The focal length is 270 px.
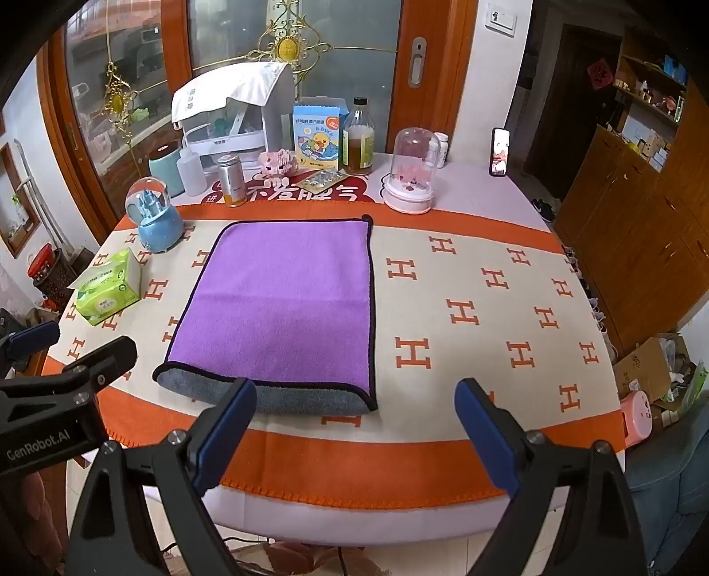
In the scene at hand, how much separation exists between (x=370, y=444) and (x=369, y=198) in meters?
0.48

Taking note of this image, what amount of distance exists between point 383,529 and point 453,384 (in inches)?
7.89

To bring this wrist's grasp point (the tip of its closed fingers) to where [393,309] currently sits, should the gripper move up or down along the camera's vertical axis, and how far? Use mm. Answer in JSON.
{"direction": "up", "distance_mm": 29}

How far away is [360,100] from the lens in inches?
18.52

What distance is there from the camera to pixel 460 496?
9.38 inches

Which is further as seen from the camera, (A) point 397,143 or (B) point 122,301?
(A) point 397,143

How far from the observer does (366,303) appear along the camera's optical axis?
387mm

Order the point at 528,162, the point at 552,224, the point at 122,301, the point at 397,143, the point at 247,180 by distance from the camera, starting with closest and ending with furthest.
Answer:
the point at 122,301
the point at 397,143
the point at 247,180
the point at 552,224
the point at 528,162

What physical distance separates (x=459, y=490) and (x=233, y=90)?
81.5cm

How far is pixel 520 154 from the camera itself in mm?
2406

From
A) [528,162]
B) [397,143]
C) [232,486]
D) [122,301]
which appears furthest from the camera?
[528,162]

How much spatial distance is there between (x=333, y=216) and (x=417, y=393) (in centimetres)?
36.2

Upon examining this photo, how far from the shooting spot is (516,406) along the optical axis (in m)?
0.30

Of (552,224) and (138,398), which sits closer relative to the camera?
(138,398)

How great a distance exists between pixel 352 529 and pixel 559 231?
2.50 m

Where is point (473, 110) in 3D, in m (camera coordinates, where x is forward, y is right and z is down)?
(0.578, 0.340, -0.560)

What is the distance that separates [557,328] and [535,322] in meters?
0.05

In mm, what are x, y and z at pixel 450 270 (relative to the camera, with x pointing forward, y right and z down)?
(442, 163, -59)

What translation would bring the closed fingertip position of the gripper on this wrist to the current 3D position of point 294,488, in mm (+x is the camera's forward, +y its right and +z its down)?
(113, -67, 166)

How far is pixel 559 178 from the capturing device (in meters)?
2.06

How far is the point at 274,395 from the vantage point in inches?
11.47

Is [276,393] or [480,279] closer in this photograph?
[276,393]

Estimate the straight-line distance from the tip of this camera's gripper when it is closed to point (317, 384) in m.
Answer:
0.18

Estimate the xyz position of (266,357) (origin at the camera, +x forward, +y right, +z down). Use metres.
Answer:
(0.330, -0.114, 0.068)

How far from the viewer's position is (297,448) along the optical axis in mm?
270

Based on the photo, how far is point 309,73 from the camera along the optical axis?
54.2cm

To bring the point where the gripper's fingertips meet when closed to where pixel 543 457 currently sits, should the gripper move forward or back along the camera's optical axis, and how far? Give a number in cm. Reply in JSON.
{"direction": "back", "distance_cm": 7.2}
